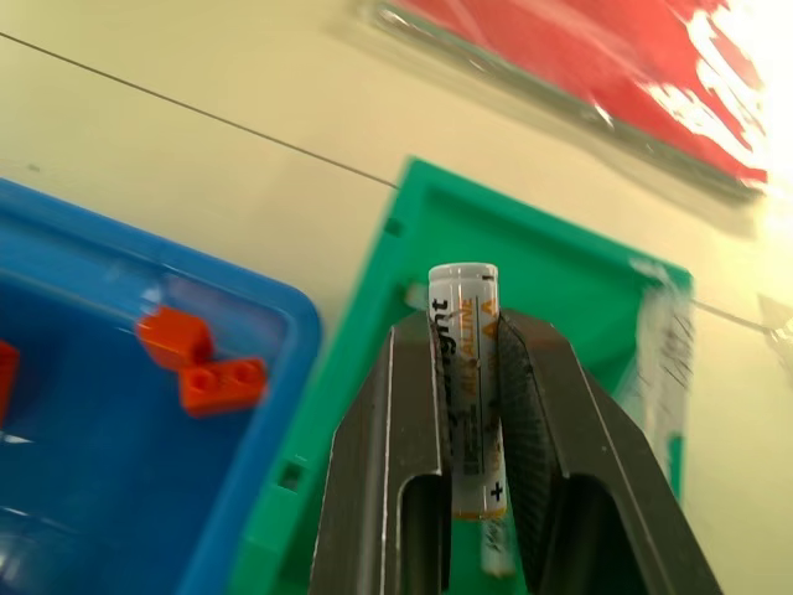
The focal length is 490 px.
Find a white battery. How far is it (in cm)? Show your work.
Pixel: (467, 360)
Edges: (461, 263), (471, 518)
Apparent span = √((471 - 461)² + (518 - 263)²) = 255 px
True span ≈ 4.6 cm
Distance = focal length × true span / apparent span = 490 × 4.6 / 255 = 8.8 cm
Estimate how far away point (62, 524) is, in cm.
17.5
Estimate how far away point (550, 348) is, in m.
0.074
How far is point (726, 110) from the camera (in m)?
0.354
